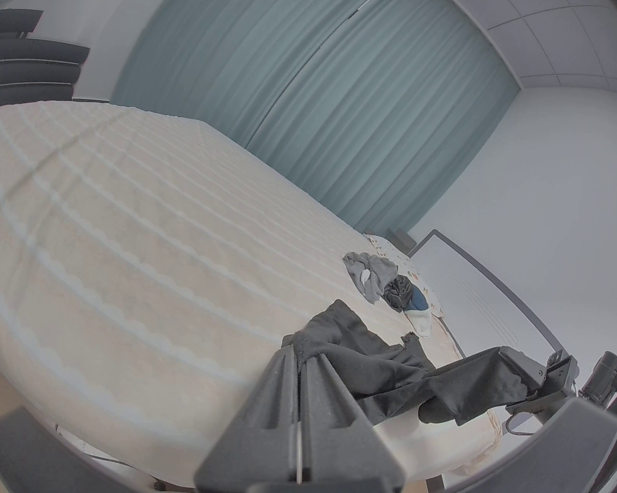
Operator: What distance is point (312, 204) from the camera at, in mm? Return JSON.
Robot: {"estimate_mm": 1216}
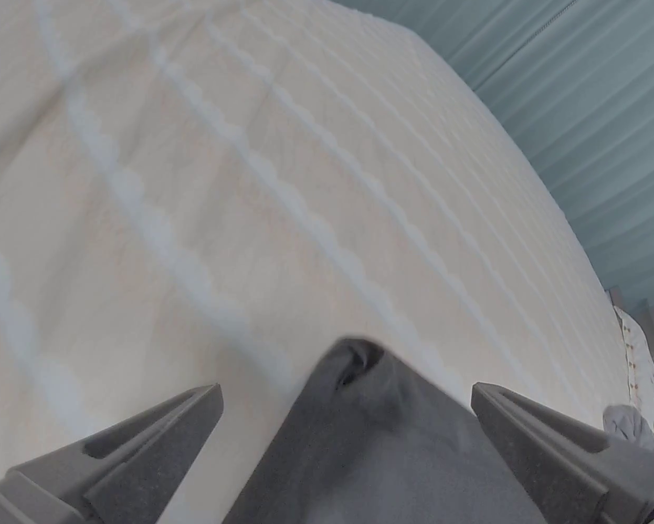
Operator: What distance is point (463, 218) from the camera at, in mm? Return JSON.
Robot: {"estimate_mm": 278}
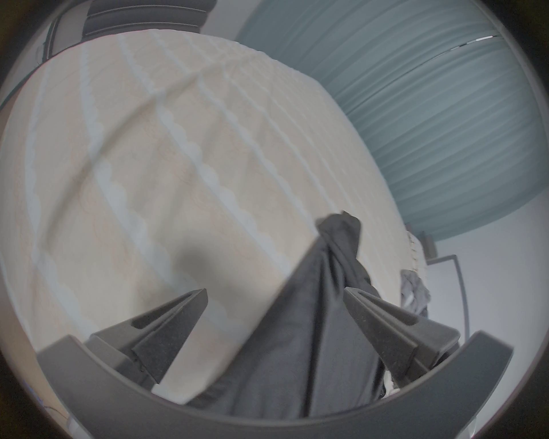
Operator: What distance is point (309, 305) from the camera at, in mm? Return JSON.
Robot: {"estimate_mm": 144}
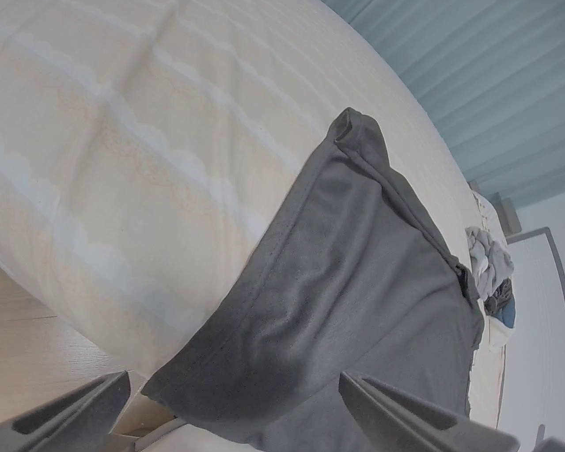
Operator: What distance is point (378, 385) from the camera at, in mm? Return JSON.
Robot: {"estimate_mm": 73}
